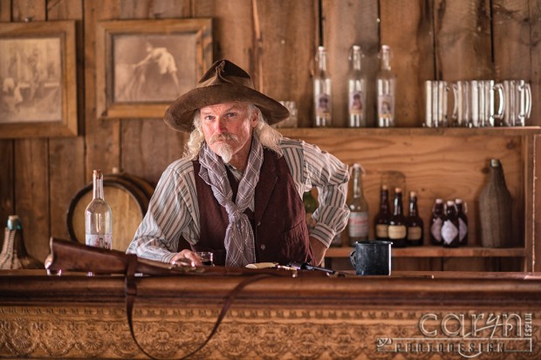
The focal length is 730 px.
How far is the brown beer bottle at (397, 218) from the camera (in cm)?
389.1
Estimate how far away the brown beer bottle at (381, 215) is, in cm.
395.7
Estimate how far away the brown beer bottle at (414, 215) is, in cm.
392.6
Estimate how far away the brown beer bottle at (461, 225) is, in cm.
388.1
